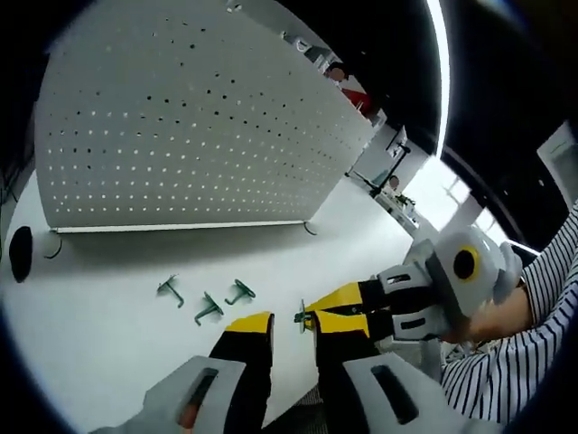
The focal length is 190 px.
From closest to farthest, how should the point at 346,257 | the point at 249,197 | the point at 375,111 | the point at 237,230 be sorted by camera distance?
the point at 249,197, the point at 237,230, the point at 346,257, the point at 375,111

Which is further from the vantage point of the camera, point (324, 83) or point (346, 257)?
point (346, 257)

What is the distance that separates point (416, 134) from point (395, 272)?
5636mm

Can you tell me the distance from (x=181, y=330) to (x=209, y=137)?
28.2 cm

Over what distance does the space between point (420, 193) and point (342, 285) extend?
5.13 metres

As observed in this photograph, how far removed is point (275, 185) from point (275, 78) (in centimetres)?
23.5

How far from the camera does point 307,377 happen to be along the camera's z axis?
9.31 inches

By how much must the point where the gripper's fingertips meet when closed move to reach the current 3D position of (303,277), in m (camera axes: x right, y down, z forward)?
(0.033, 0.075, 0.305)

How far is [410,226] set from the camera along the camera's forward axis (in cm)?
282.5

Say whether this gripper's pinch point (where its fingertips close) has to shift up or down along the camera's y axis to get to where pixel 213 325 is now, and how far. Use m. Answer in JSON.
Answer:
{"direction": "down", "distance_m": 0.101}

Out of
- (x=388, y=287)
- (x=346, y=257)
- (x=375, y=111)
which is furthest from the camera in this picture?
(x=375, y=111)

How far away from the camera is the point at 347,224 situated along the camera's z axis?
84.0 cm

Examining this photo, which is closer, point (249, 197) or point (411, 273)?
point (411, 273)

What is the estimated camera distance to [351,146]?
0.47 meters

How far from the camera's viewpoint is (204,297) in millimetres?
265

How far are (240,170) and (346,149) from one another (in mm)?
292

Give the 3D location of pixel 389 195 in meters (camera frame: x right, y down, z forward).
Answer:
(1.852, -0.504, 3.214)

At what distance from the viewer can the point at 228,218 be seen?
40.6 cm

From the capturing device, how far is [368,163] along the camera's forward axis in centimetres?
464.8

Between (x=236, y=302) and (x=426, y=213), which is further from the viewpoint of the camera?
(x=426, y=213)

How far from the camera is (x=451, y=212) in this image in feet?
12.37

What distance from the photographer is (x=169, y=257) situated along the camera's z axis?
27.7 centimetres

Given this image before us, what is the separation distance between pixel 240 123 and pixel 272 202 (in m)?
0.23

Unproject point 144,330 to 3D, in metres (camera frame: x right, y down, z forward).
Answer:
(-0.193, 0.143, 0.168)

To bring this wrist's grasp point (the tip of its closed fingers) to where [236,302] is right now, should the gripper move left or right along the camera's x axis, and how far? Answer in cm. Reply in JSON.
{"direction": "left", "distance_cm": 8.8}

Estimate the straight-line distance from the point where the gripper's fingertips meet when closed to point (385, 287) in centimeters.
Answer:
8.4

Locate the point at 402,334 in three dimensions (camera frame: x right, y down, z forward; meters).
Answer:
(0.085, 0.085, 0.109)
